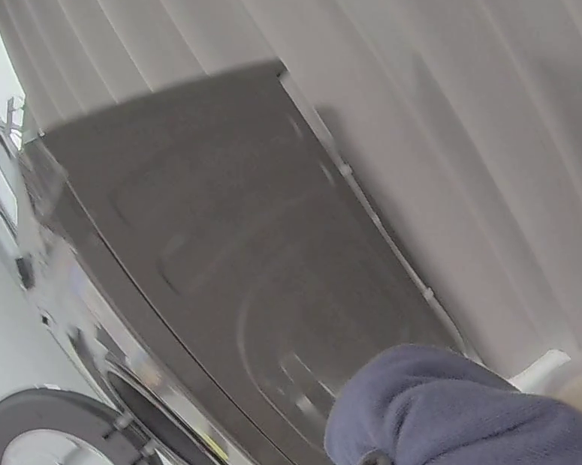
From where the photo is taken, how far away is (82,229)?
1.201ft

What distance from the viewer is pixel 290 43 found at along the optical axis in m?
0.715

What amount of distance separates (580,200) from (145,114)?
2.314 ft

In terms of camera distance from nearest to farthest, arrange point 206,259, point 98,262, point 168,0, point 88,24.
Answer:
point 98,262 → point 206,259 → point 168,0 → point 88,24

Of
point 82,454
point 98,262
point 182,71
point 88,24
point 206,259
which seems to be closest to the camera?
point 98,262

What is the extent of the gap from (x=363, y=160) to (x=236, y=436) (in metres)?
0.531

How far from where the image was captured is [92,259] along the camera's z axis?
1.193 ft

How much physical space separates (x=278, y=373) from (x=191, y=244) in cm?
16.9

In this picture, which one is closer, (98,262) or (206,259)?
(98,262)

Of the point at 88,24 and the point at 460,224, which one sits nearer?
the point at 460,224

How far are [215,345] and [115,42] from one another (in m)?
1.006

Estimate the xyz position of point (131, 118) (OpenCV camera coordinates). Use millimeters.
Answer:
(-180, -124, 430)

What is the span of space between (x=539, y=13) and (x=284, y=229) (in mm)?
495

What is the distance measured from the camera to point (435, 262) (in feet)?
2.419

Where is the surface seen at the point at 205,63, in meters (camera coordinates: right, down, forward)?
(-0.200, -0.368, 0.842)

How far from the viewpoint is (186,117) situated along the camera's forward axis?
1.551 ft

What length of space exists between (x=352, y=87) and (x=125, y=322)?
56.5 cm

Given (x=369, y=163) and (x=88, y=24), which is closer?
(x=369, y=163)

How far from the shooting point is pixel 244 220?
473 millimetres

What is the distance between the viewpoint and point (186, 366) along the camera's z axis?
0.375m

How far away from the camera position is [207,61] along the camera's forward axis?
2.762ft

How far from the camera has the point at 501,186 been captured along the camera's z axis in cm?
58.7

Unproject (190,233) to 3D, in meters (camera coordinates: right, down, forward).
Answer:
(-0.108, 0.001, 0.427)
